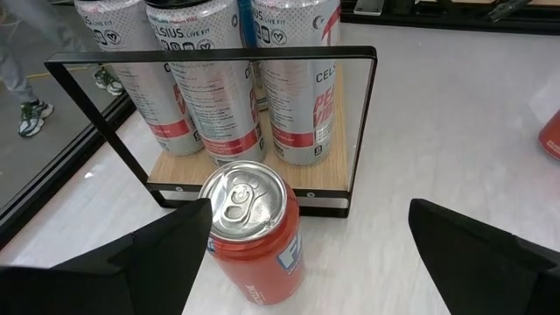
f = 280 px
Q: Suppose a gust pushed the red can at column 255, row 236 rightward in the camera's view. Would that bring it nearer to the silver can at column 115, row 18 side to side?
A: no
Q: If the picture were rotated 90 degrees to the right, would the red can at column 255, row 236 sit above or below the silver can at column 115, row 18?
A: below
